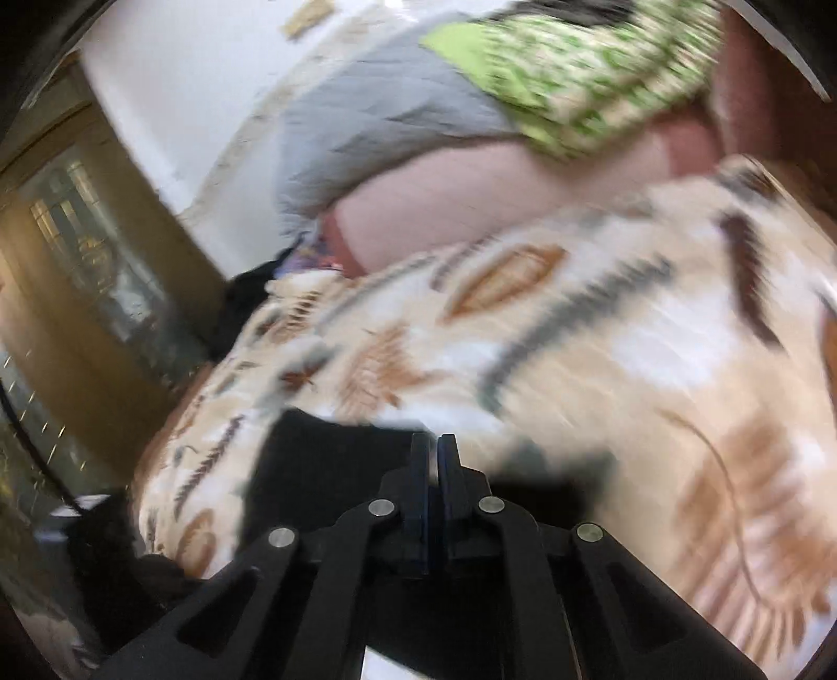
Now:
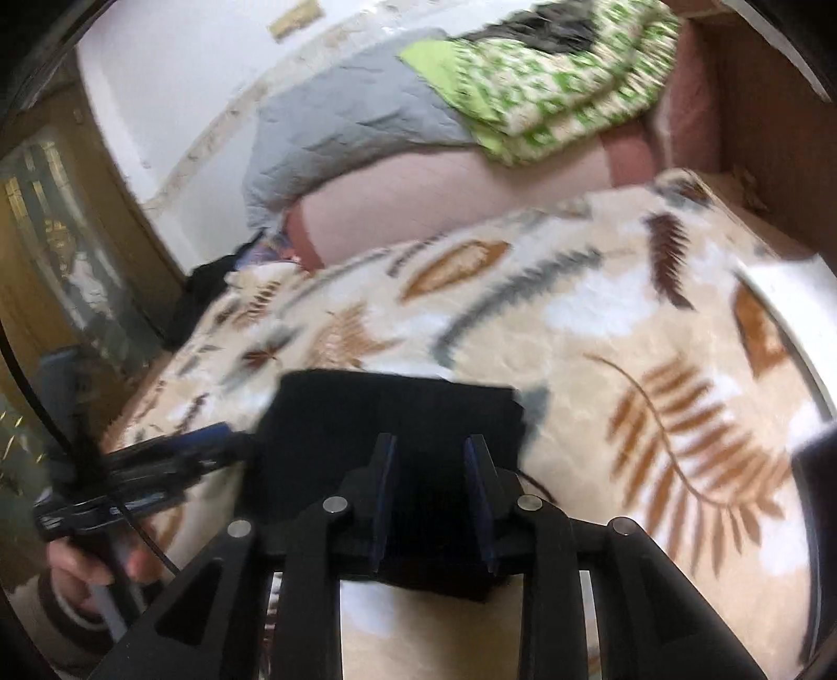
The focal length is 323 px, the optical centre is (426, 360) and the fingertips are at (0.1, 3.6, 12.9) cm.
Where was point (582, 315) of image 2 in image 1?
[656, 354]
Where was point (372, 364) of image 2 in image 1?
[411, 403]
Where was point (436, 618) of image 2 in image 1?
out of view
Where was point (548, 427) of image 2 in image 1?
[609, 508]
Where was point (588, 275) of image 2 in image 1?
[661, 296]
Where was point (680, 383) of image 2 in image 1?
[762, 450]
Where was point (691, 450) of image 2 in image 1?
[763, 541]
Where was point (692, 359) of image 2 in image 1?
[777, 415]
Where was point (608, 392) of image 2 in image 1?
[682, 464]
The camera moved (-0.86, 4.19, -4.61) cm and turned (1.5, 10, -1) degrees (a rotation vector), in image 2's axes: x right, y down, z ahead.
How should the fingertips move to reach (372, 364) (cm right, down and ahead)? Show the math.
Same point in image 1: (411, 403)
Lens distortion: small
With the camera's turn undone = (411, 403) rotated by (-1.5, -10, 1) degrees = (352, 412)
Parallax in y = 412 - 364 = 48 px
Pixels from centre = 412 - 360 = 52 px
Depth = (focal length × move down - pixels from centre × move ahead) / parallax = (323 × 4.19 - 52 × (-4.61)) / 48 = (1353.37 - (-239.72)) / 48 = 1593.09 / 48 = 33.2 cm
Right of the camera ≈ -5.7 cm
Down from the camera ≈ 0.4 cm
From the fingertips = (right, down, depth) - fingertips = (-5.7, 0.4, 33.2) - (0.1, 3.6, 12.9) = (-5.8, -3.2, 20.3) cm
Between the fingers? no
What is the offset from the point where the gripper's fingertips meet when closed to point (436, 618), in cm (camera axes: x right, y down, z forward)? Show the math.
Same point in image 1: out of view, so can't triangulate
Depth ≈ 14.3 cm
Right of the camera ≈ 0.5 cm
Down from the camera ≈ 14.9 cm
From the fingertips = (right, down, depth) - fingertips = (0.5, 14.9, 14.3) - (0.1, 3.6, 12.9) = (0.4, 11.3, 1.4) cm
Between the fingers? no
